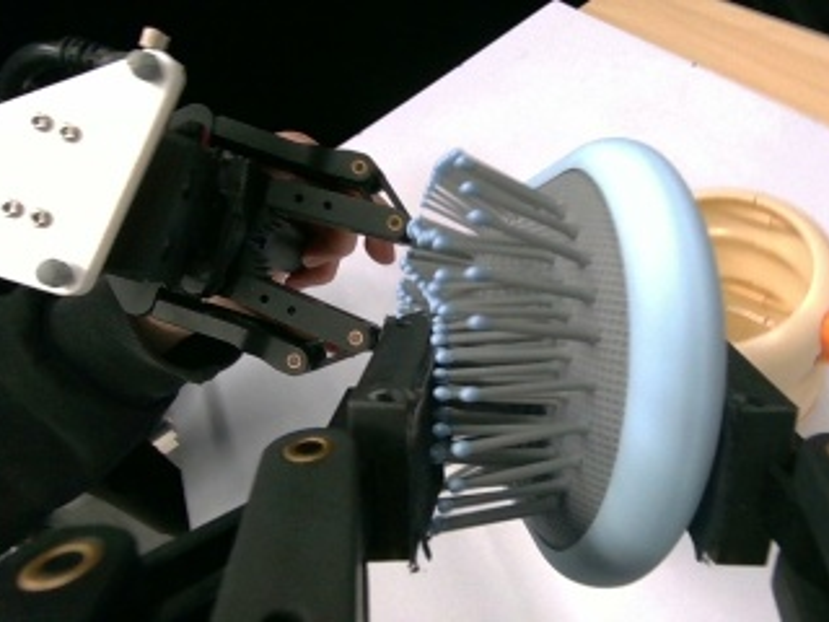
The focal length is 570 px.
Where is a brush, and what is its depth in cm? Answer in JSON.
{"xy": [560, 273], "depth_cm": 8.8}
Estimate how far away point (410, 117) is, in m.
0.552
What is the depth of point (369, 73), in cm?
95.4
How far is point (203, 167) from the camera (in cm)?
18.1
